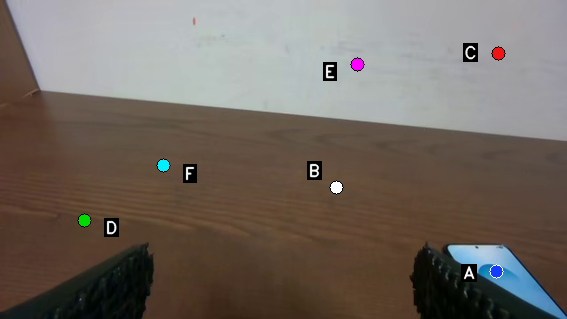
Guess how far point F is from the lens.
about 41.7 cm
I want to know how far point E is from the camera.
about 55.7 cm
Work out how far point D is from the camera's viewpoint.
about 31.5 cm
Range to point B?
about 40.8 cm
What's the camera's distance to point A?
about 29.3 cm
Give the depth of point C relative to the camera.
about 53.7 cm
